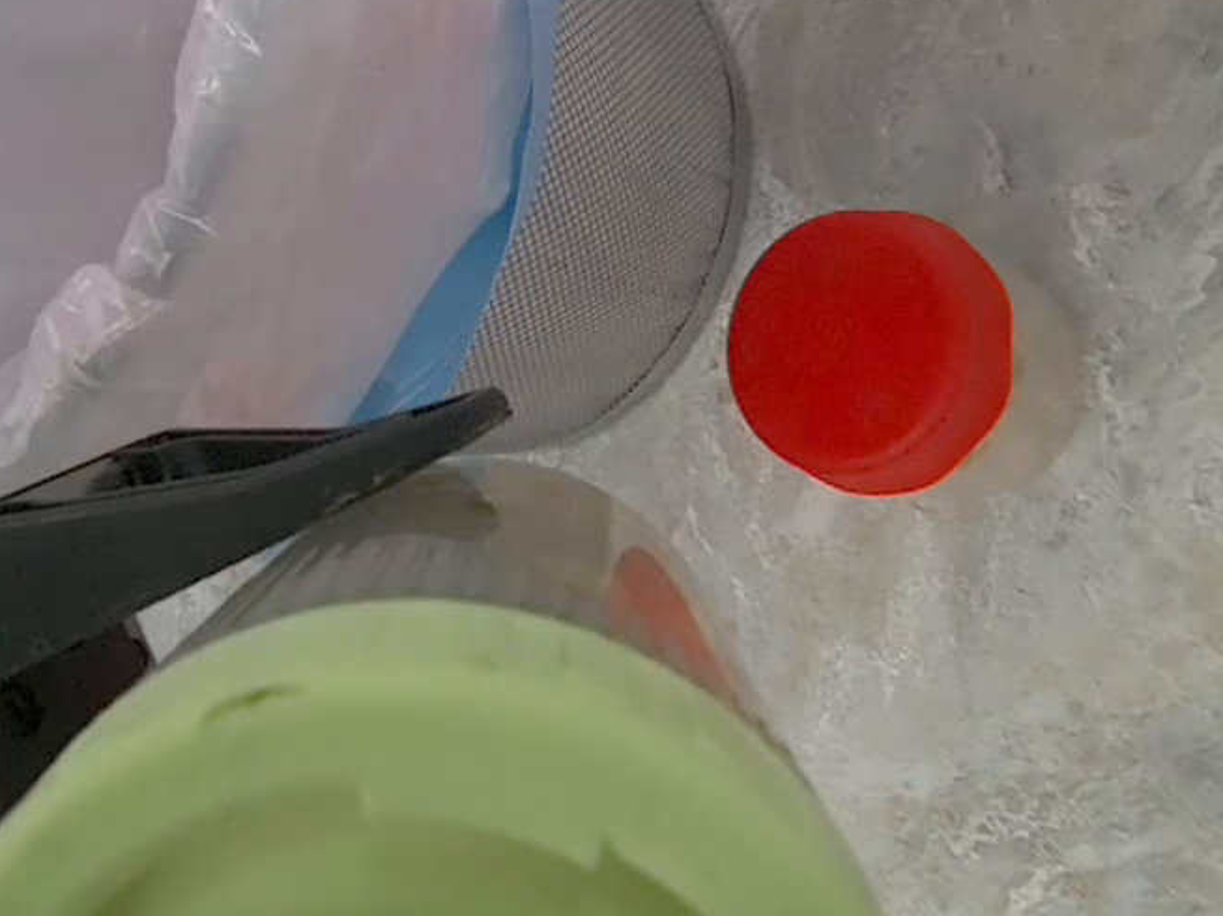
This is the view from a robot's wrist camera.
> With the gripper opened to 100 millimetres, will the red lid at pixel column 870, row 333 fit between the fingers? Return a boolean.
True
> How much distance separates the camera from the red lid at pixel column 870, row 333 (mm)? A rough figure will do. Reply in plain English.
Approximately 325 millimetres.
